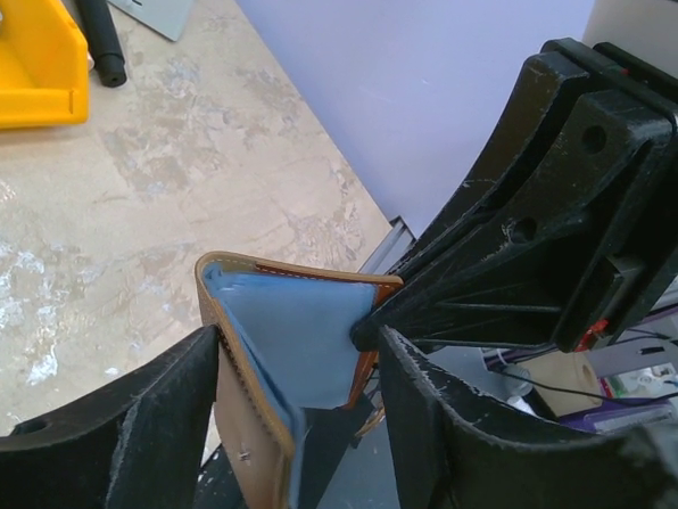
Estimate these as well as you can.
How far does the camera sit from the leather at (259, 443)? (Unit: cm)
13.4 centimeters

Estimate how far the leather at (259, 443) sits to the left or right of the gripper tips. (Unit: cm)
1.1 centimeters left

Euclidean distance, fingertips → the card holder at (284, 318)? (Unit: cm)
2.1 centimeters

